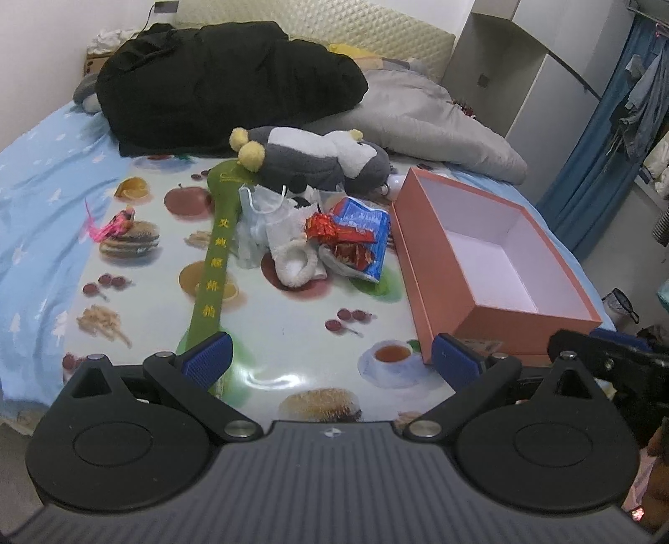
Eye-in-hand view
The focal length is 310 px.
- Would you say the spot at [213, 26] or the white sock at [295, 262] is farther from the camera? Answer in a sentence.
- Ranking the spot at [213, 26] and the white sock at [295, 262] by depth, the farther comes out as the spot at [213, 26].
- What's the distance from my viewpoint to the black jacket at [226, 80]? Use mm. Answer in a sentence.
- The distance between the lens and the black jacket at [226, 80] is 582 mm.
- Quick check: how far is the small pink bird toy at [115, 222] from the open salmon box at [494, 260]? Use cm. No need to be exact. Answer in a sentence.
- The direct distance between the small pink bird toy at [115, 222] and the open salmon box at [494, 260] works out to 73 cm.
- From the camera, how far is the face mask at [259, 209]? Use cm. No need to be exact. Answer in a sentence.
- The face mask at [259, 209] sits 42 cm from the camera.
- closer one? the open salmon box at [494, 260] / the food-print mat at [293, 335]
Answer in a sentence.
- Of the open salmon box at [494, 260] and the food-print mat at [293, 335], nearest the camera position is the food-print mat.
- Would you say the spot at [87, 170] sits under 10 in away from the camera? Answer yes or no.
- no
